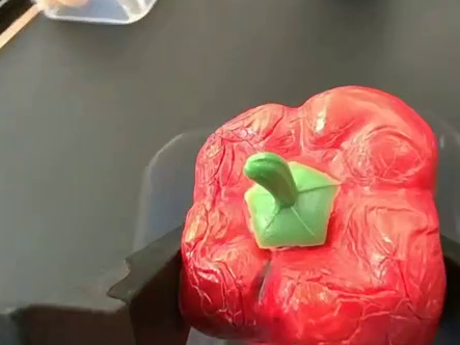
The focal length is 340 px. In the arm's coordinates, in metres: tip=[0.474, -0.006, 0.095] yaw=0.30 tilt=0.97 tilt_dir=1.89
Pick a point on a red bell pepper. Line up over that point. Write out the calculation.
Red bell pepper: pixel (316, 217)
Going straight down, the gripper lands at: (298, 231)
Gap right in the picture ~ 0.002 m
Gap up in the picture ~ -0.017 m, ignoring height (the point only appears above the landing spot because of the viewpoint)
Picture right, in the arm's axes = (cos(yaw), sin(yaw)) = (cos(0.30), sin(0.30)) = (0.955, 0.296)
Picture up, in the arm's axes = (-sin(yaw), cos(yaw)) = (-0.296, 0.955)
Move = gap right * picture right + gap up * picture up = 0.002 * (0.955, 0.296) + (-0.017) * (-0.296, 0.955) = (0.007, -0.016) m
New position = tip + move = (0.474, -0.006) + (0.007, -0.016) = (0.481, -0.022) m
Distance to move = sqrt(0.007**2 + (-0.016)**2) = 0.017 m
Already lined up (within 0.02 m)? 0.017 < 0.02, so yes
